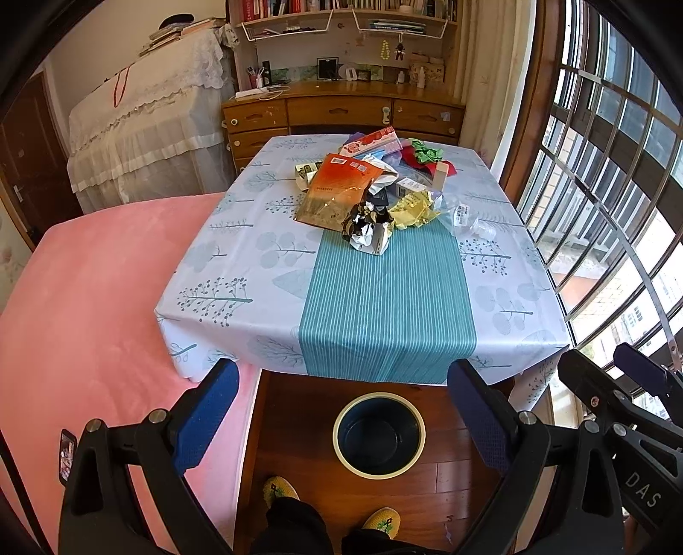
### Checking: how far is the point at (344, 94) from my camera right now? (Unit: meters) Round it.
approximately 0.93 m

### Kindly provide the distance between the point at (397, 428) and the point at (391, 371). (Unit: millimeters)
approximately 530 mm

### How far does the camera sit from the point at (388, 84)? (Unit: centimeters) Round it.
approximately 110 cm

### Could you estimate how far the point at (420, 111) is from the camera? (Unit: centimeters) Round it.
approximately 95 cm

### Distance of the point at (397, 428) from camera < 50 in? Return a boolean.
true

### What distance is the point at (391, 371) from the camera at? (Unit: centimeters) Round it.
approximately 37 cm

